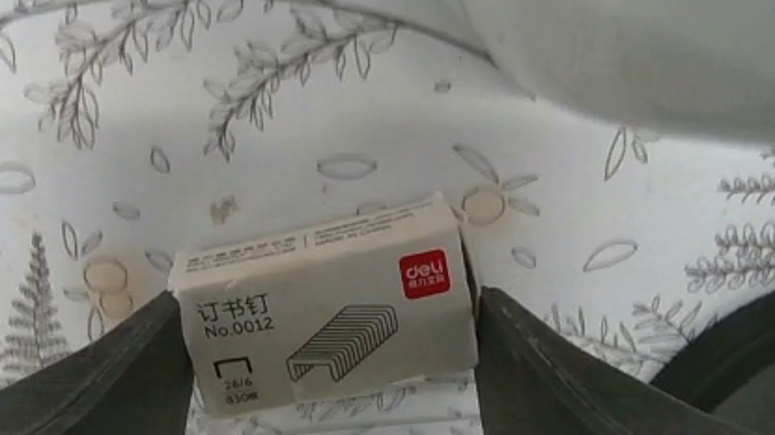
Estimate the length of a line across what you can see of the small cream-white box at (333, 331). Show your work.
Physical size: about 3.3 cm
Opposite edges: (309, 226), (349, 397)
Size in pixels = sqrt((349 - 309)^2 + (397 - 226)^2) = 176 px
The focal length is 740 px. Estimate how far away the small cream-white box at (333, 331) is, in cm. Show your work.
Distance = focal length * physical size / size in pixels = 740 * 3.3 / 176 = 13.9 cm
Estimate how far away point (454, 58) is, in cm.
13.9
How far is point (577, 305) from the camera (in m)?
0.155
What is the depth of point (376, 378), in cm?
13.8
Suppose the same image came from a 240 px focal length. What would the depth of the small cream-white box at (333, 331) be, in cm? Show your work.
Distance = focal length * physical size / size in pixels = 240 * 3.3 / 176 = 4.5 cm
